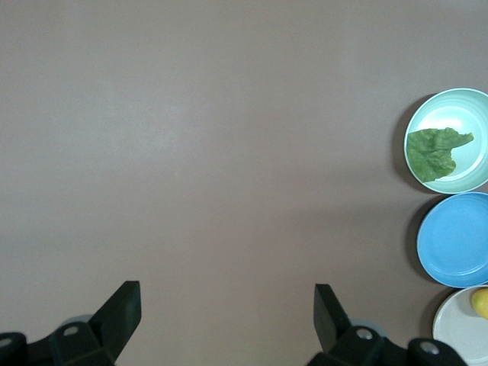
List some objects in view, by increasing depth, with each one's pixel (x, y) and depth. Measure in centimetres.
green lettuce leaf: [428, 151]; 57.2 cm
light green bowl: [465, 110]; 57.5 cm
blue plate: [452, 238]; 59.6 cm
white plate: [456, 323]; 61.2 cm

